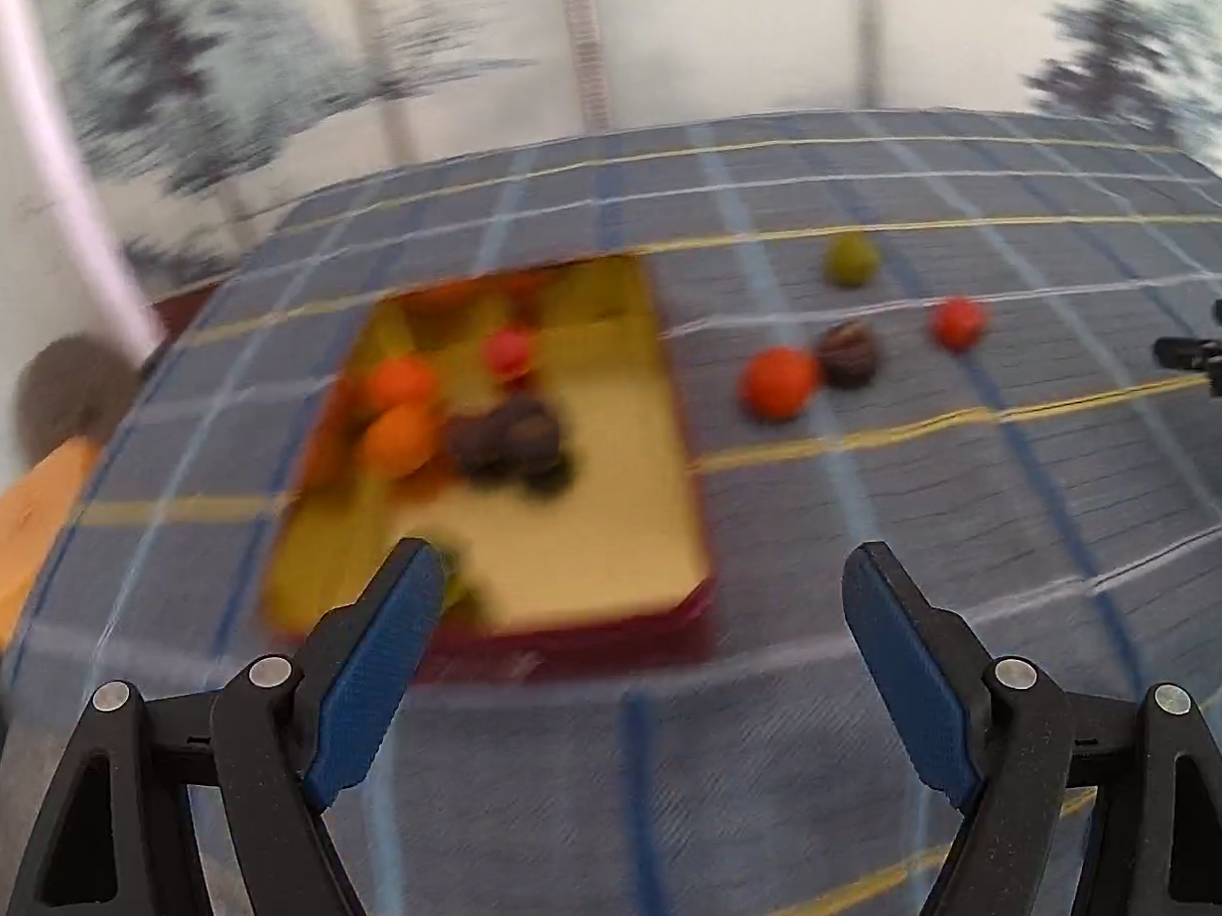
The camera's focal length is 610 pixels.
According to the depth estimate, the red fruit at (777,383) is 29.3cm from the camera.
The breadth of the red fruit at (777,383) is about 3.5cm.
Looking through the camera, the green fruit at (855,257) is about 37.6cm away.
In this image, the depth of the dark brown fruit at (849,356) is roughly 30.9cm.
